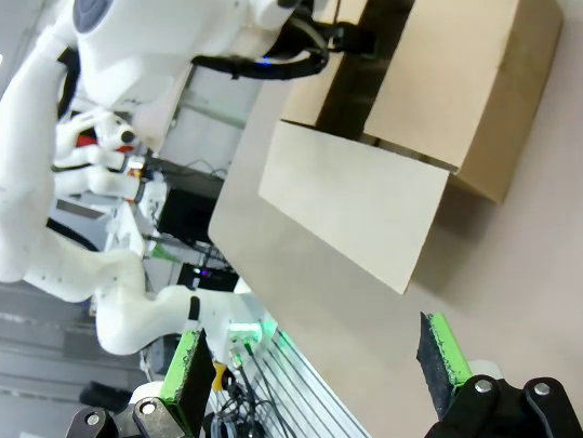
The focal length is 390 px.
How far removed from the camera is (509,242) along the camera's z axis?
0.36m

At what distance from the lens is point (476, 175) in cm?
33.4

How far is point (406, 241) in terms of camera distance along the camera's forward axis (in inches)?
13.96

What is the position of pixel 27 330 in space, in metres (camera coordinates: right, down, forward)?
(-2.641, 1.068, 3.200)

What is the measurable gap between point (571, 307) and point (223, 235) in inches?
29.76

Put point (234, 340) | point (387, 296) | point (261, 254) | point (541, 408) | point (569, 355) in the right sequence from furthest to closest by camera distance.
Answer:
point (234, 340)
point (261, 254)
point (387, 296)
point (569, 355)
point (541, 408)

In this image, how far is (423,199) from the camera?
0.34m

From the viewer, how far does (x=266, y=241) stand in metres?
0.75

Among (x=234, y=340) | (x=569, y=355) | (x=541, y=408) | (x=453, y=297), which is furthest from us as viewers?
(x=234, y=340)

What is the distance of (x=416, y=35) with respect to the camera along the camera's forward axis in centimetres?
37.4

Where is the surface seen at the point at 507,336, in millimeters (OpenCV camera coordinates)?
(215, 115, 338)

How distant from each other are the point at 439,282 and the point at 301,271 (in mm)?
267

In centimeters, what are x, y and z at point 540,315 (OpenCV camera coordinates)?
(23.8, 8.9, 31.6)

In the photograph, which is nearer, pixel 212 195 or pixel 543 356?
pixel 543 356

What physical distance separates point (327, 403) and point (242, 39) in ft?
2.08

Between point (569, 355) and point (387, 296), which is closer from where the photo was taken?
point (569, 355)

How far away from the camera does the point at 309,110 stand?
1.737 feet

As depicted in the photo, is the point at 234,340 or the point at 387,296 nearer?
the point at 387,296

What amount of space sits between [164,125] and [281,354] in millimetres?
1299

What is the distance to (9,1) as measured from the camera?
3118mm

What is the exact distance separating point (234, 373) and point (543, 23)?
962mm

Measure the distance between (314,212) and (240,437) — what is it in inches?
26.25

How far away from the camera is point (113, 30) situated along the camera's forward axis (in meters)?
0.26
